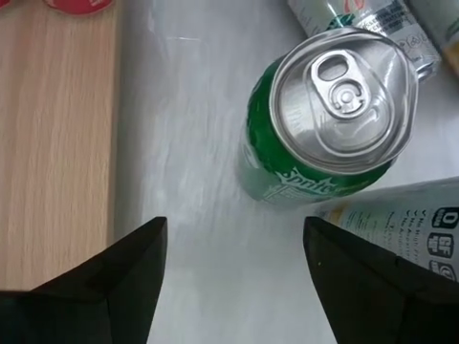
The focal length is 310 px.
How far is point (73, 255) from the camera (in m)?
0.179
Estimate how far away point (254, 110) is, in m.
0.117
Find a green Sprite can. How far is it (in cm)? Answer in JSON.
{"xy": [333, 99], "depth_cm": 10.5}
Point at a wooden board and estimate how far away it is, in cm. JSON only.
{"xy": [8, 73], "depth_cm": 19.7}
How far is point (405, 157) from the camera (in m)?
0.229
